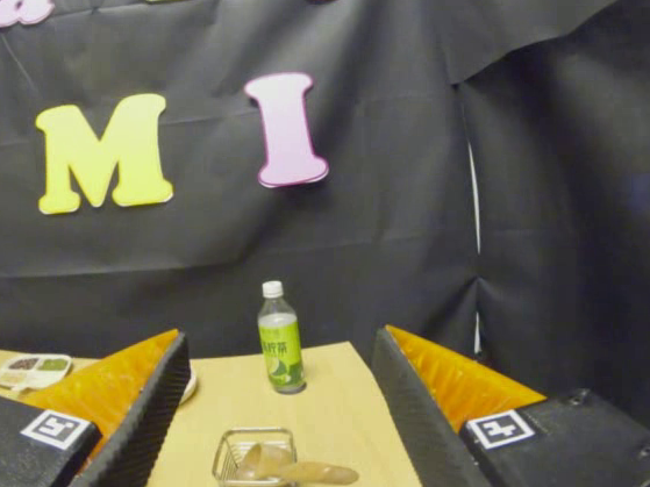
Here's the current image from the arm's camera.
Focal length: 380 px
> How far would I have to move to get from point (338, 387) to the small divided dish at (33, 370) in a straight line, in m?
0.609
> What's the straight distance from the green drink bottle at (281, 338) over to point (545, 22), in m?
0.815
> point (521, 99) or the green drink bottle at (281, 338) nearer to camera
green drink bottle at (281, 338)
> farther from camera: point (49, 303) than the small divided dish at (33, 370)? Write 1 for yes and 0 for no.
1
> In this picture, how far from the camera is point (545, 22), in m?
0.506
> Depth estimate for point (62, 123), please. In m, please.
0.709
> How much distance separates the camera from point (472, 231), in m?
0.921
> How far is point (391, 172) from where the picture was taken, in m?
0.884
